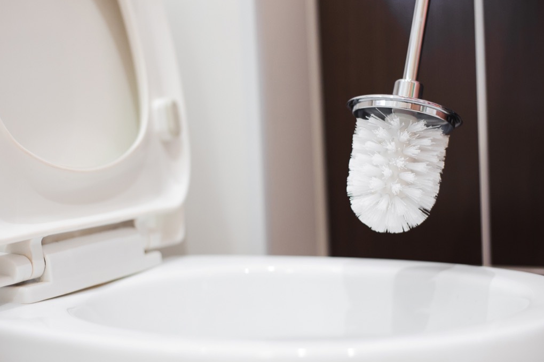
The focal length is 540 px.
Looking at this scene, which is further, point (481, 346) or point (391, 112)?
point (391, 112)

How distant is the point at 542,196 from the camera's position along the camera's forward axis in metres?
0.66

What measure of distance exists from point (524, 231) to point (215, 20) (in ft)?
1.56

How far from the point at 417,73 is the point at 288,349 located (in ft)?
0.78

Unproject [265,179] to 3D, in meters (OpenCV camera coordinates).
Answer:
(-0.01, 0.00, 0.69)

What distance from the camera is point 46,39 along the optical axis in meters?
0.52

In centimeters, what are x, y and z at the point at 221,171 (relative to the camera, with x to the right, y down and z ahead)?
(-7, -1, 71)

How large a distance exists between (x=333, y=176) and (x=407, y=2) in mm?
262

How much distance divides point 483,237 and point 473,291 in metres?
0.31

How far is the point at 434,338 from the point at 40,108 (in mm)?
399

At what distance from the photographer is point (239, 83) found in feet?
2.27

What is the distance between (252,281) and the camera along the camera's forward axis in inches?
20.2

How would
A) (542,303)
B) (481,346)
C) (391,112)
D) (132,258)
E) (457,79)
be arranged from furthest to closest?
1. (457,79)
2. (132,258)
3. (391,112)
4. (542,303)
5. (481,346)

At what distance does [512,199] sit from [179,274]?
16.9 inches

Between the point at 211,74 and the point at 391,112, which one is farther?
the point at 211,74

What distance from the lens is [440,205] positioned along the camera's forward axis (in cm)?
73

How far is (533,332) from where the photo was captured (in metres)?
0.28

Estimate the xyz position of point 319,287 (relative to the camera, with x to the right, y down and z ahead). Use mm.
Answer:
(43, 97, 492)

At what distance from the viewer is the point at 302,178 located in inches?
31.0

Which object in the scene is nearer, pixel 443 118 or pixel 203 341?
pixel 203 341

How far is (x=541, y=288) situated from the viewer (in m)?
0.37

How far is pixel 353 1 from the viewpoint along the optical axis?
76 centimetres

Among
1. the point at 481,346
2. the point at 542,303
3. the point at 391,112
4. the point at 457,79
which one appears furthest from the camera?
the point at 457,79
